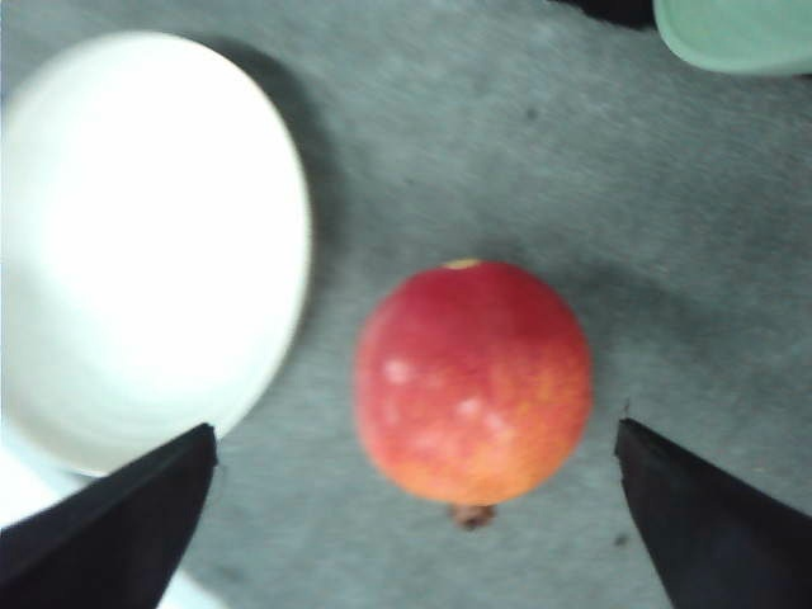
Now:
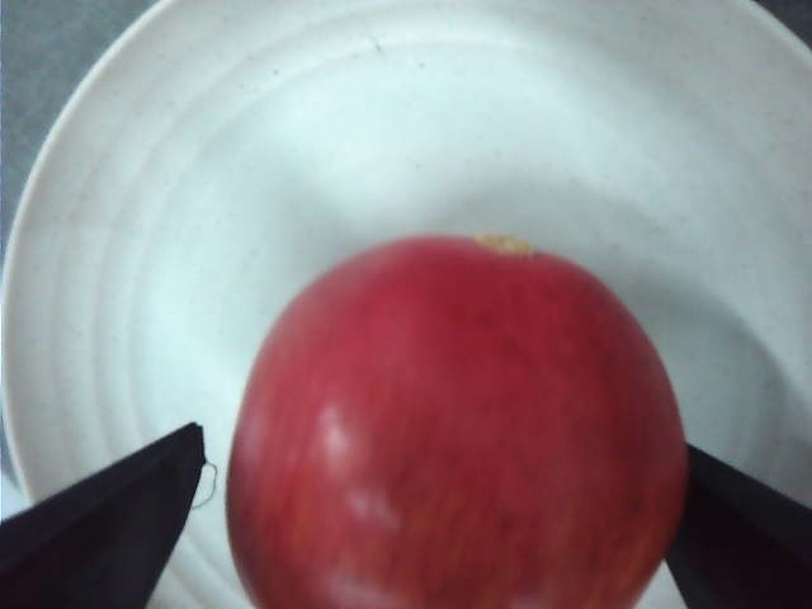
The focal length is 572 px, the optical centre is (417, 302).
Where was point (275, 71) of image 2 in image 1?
[50, 139]
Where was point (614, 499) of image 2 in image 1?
on the gripper
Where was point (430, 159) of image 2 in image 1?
[124, 152]
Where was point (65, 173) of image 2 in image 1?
out of view
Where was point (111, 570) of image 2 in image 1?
on the gripper
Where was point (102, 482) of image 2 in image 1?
on the gripper
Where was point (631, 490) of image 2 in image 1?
on the gripper
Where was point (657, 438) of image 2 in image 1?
on the gripper
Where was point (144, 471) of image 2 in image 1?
on the gripper
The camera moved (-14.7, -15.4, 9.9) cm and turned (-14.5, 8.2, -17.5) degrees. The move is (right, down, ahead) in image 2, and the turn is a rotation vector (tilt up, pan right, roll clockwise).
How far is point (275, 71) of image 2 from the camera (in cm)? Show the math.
In image 1: (50, 139)
Lens distortion: small
With the camera's turn undone = (50, 139) rotated by (14.5, -8.2, 17.5) degrees = (-35, -217)
Parallax in x = -35 − 275 = -310 px
Pixels from centre = -35 − 417 = -452 px
Depth = (focal length × move right − pixels from centre × move ahead) ÷ parallax = (572 × (-14.7) − (-452) × 9.9) ÷ (-310) = (-8408.4 − (-4474.8)) ÷ (-310) = -3933.6 ÷ (-310) = 12.7 cm
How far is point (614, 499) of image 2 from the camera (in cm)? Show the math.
In image 1: it moves with the camera, so can't triangulate
Depth by eye ≈ 7.7 cm
